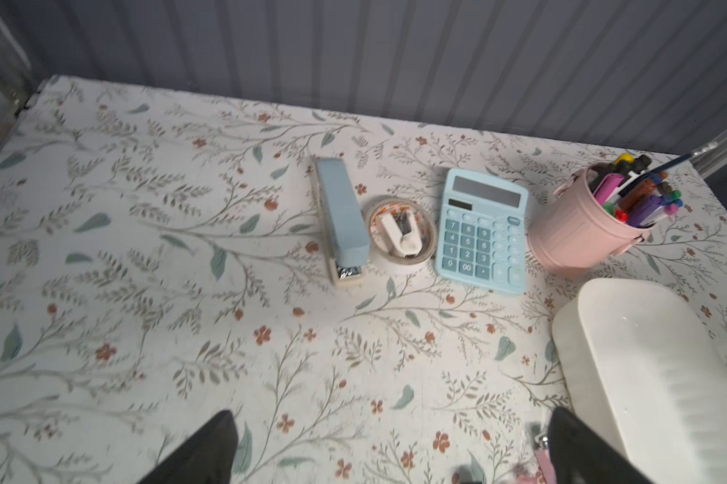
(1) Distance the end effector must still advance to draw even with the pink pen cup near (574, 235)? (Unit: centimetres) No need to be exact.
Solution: 28
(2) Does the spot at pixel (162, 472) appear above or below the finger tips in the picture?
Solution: below
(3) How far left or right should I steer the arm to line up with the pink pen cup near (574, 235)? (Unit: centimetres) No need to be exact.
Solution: 22 right
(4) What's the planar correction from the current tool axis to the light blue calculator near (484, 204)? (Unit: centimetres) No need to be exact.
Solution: 13 right; 6 down
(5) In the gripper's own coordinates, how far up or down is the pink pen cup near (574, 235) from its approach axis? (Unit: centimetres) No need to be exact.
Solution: 7 down
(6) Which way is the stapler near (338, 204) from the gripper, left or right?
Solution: left
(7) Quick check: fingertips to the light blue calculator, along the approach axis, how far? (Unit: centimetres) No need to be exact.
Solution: 34
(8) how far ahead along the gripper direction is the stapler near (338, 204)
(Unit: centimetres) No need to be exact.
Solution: 25
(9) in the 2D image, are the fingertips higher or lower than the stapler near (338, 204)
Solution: lower
